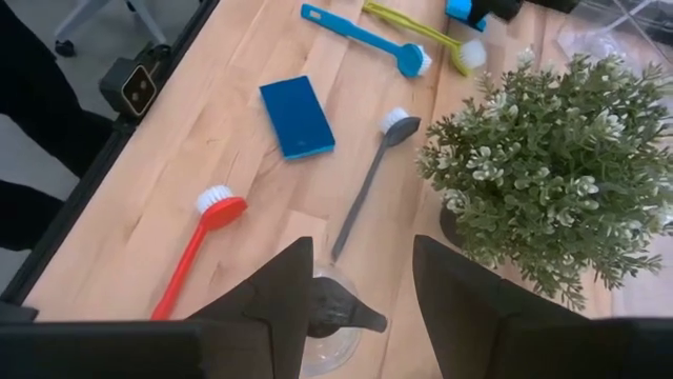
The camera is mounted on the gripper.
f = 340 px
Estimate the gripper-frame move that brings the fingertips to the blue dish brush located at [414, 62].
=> 3.8 in to the right; 2.3 in up; 15.3 in forward
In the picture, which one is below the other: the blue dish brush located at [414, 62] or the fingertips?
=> the fingertips
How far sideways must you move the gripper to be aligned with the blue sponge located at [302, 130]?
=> 1.9 in to the left
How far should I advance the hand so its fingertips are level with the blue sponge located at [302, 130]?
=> 12.1 in
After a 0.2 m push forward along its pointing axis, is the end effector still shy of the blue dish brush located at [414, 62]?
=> yes
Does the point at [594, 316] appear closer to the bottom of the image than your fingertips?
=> yes
